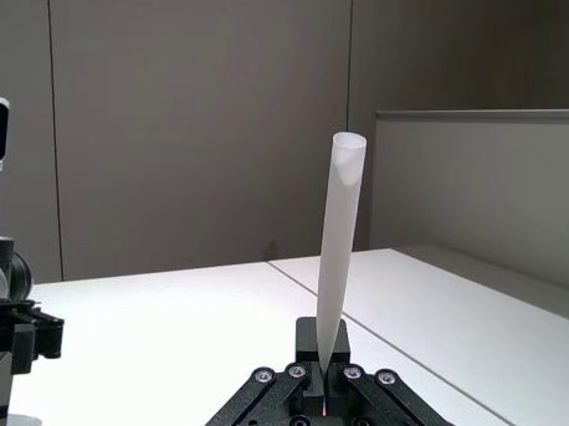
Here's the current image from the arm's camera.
1. is point (464, 124) nearer to camera compared to point (46, 206)
Write 1 for yes and 0 for no.
1
2. For this image, determine the depth of point (532, 116).
0.97 m
3. So is point (369, 77) further from the camera than 3 m, would you say? Write 1 for yes and 0 for no.
0
4. Taking 3 m as the threshold, is point (128, 149) beyond it from the camera? Write 1 for yes and 0 for no.
0
5. Is the camera more than 1 m away from point (567, 95)? Write 1 for yes and 0 for no.
1
6. Depth estimate for point (102, 56), please.
1.42 m
